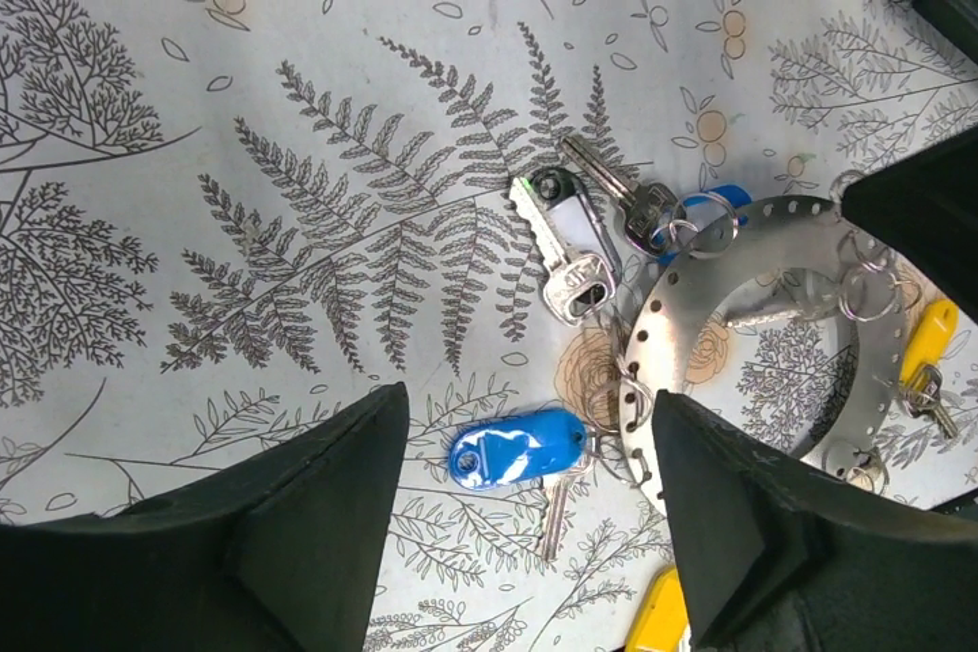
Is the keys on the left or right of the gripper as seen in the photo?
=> Right, as far as I can tell.
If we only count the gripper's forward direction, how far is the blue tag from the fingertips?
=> The blue tag is 1.5 cm ahead.
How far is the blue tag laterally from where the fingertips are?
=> 0.5 cm to the left to line up with the blue tag.
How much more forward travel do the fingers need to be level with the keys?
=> Still 6.2 cm.
